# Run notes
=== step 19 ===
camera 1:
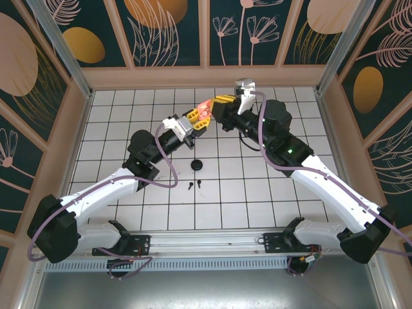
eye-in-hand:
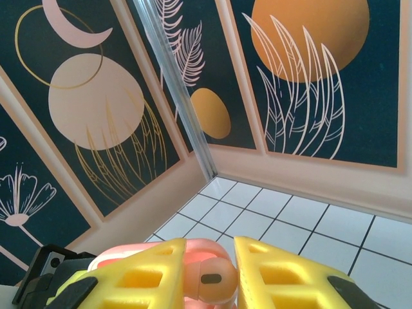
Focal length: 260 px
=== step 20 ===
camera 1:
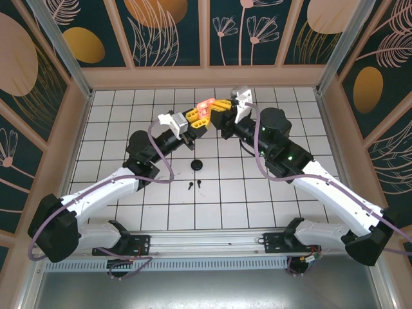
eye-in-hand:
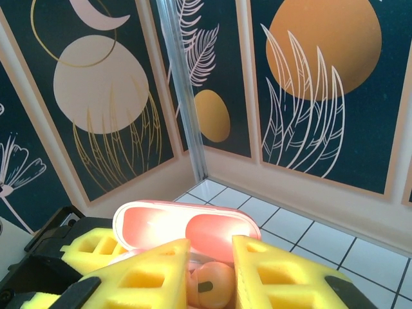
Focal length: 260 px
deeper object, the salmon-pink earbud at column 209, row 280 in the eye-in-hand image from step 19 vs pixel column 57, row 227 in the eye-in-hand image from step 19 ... Pixel column 57, row 227 in the eye-in-hand image from step 19.
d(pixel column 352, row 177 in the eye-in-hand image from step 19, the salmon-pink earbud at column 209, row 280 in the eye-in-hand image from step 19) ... 0.61 m.
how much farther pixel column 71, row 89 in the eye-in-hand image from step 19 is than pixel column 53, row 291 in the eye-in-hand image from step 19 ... 0.51 m.
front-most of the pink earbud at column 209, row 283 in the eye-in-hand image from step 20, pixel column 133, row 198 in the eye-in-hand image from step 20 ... The pink earbud at column 209, row 283 in the eye-in-hand image from step 20.
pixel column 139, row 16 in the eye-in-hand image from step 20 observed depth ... 0.70 m.
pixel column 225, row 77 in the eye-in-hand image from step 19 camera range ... 0.69 m.
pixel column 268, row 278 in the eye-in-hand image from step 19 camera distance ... 0.07 m.
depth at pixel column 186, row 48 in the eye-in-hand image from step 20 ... 0.78 m.
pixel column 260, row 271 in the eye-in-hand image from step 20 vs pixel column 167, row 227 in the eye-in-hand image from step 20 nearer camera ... Pixel column 260, row 271 in the eye-in-hand image from step 20.
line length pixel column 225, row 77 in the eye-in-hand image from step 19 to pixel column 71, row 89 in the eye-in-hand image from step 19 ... 0.40 m.
